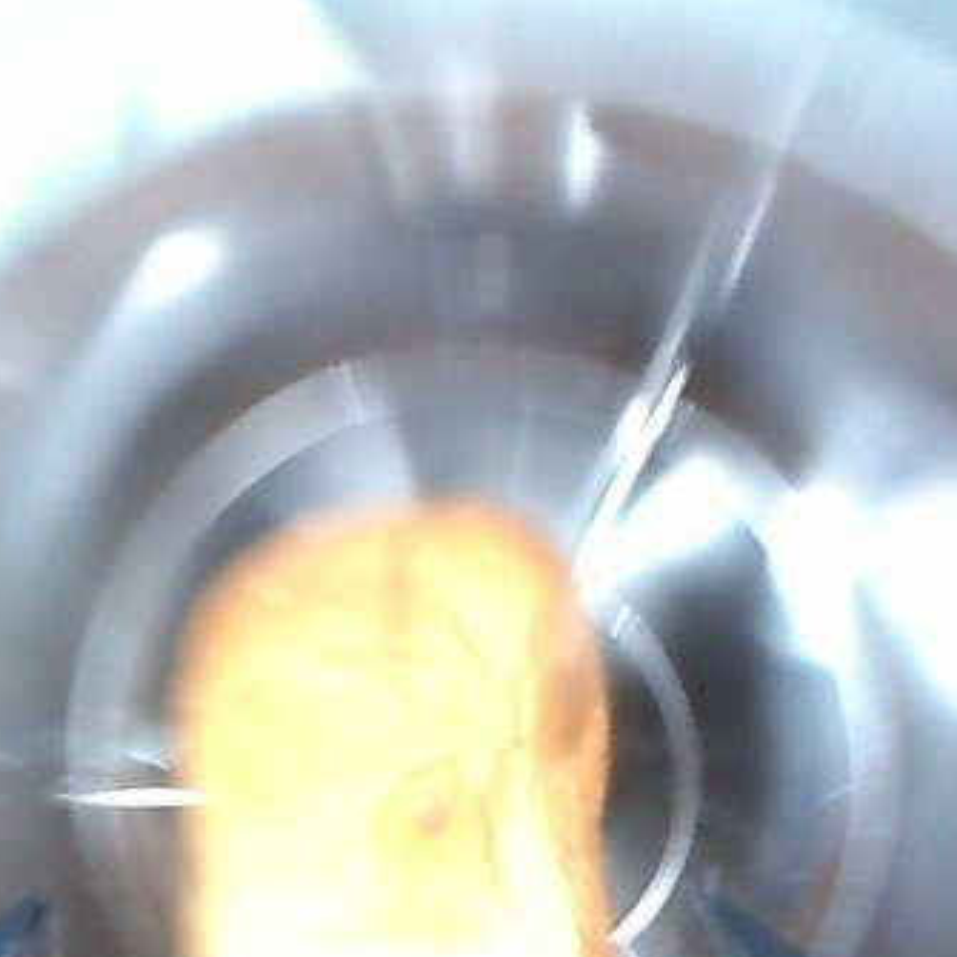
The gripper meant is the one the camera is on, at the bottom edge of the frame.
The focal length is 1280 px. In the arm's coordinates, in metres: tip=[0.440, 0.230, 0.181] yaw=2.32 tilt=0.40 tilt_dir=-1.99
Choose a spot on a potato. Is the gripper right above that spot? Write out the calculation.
Potato: pixel (407, 895)
Spot straight below the gripper: (389, 916)
Offset right in the picture: about 0.002 m
Offset up in the picture: about 0.002 m
Picture right, in the arm's axes = (cos(yaw), sin(yaw)) = (cos(2.32), sin(2.32)) = (-0.681, 0.732)
Picture up, in the arm's axes = (-sin(yaw), cos(yaw)) = (-0.732, -0.681)
Move = offset right * picture right + offset up * picture up = 0.002 * (-0.681, 0.732) + 0.002 * (-0.732, -0.681) = (-0.003, 0.000) m
New position = tip + move = (0.440, 0.230) + (-0.003, 0.000) = (0.437, 0.230) m
Length of the move = sqrt((-0.003)^2 + 0.000^2) = 0.003 m
Lined up (within 0.02 m)? 0.003 < 0.02, so yes
